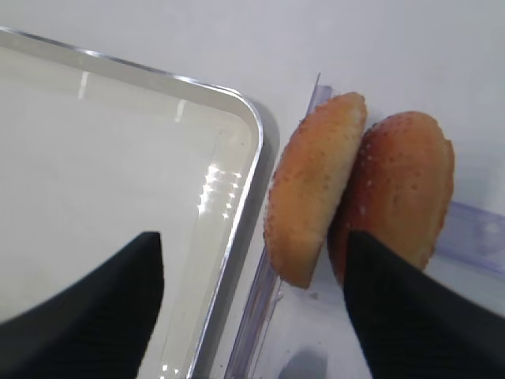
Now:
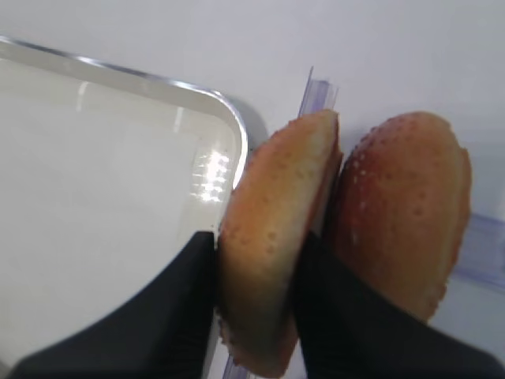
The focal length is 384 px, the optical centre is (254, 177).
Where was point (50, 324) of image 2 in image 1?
hidden
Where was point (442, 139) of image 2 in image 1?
[432, 131]
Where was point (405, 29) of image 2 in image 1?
[398, 44]
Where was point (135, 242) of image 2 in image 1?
[158, 226]
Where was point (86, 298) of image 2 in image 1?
hidden
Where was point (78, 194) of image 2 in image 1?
[106, 182]
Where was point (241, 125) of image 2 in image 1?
[258, 122]
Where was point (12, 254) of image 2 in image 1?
[41, 236]
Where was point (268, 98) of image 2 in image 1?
[280, 100]
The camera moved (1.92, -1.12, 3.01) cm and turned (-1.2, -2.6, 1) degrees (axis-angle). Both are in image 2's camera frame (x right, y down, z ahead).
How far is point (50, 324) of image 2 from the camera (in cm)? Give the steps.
Match in image 1: hidden, so can't triangulate
Depth ≈ 24.4 cm
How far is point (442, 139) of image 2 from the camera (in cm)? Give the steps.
Match in image 1: (432, 131)
Lens distortion: small
With the camera's turn undone = (432, 131) rotated by (1.2, 2.6, -1) degrees = (453, 118)
Disparity in y = 118 − 139 = -21 px
Pixels from centre = 118 − 177 = -59 px
Depth = (focal length × move down − pixels from centre × move ahead) ÷ disparity = (384 × (-1.12) − (-59) × 3.01) ÷ (-21) = (-430.08 − (-177.59)) ÷ (-21) = -252.49 ÷ (-21) = 12.0 cm
